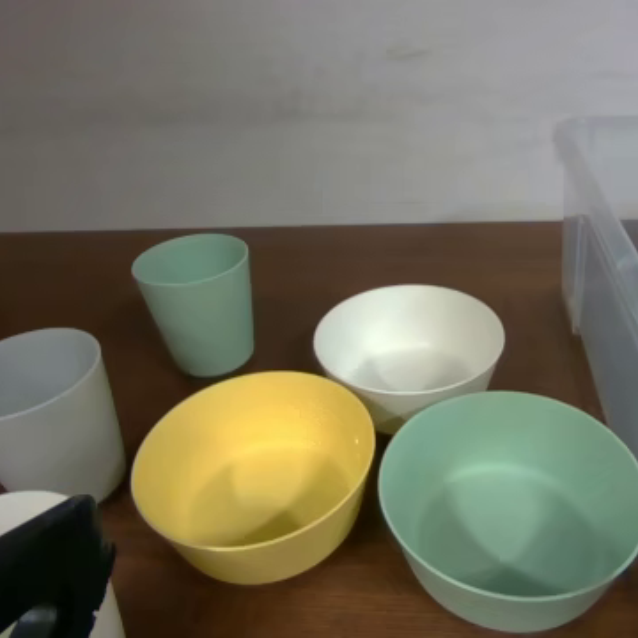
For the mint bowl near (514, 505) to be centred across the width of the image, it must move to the left.
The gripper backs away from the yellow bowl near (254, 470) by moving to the right.
